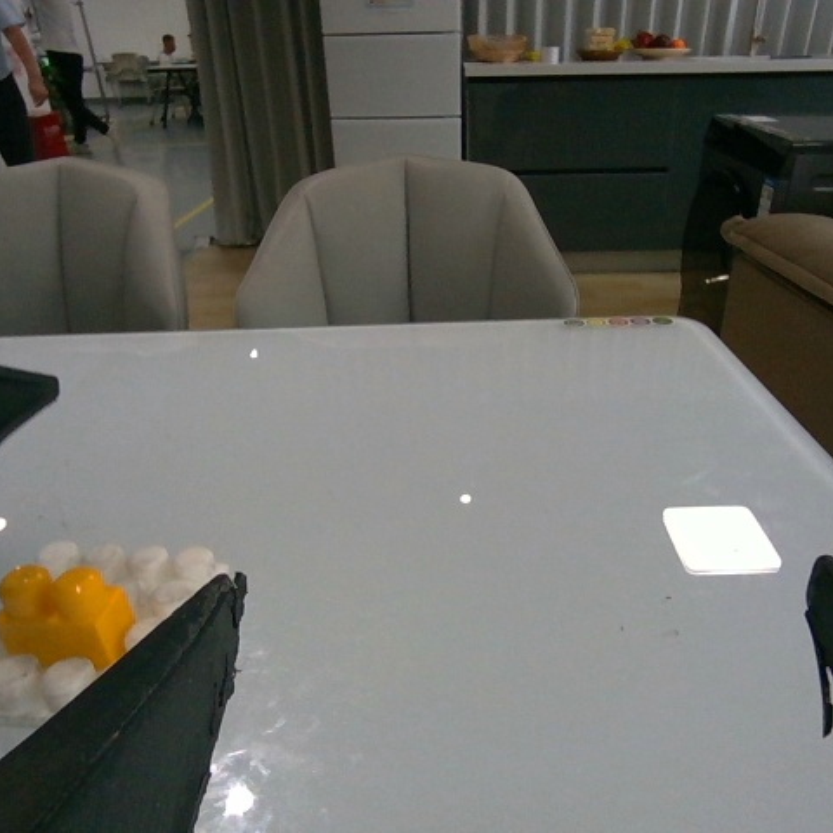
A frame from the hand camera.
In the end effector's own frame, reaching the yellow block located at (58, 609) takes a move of 22.1 cm to the left, 21.1 cm down and 20.3 cm forward.
